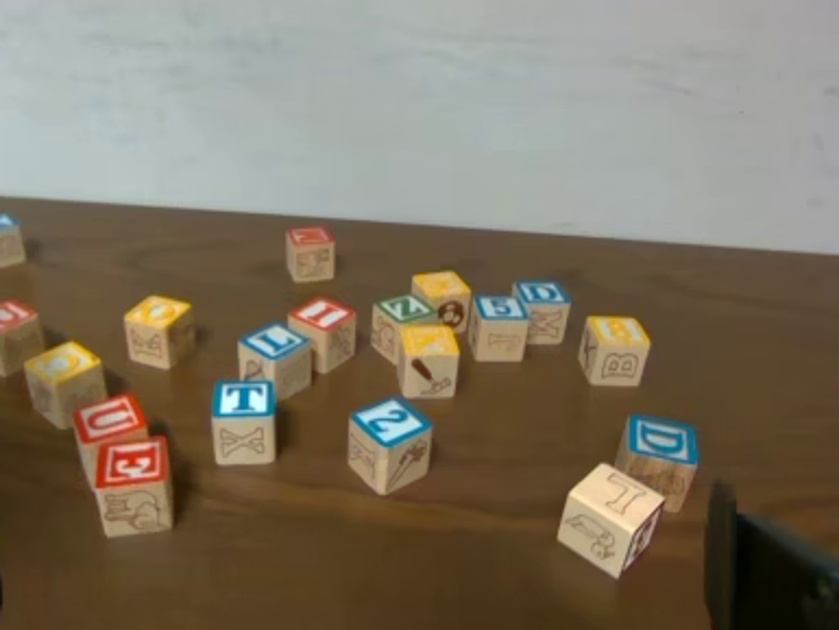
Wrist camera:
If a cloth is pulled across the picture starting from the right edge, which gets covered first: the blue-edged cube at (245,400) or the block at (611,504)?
the block
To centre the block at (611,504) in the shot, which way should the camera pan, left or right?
right
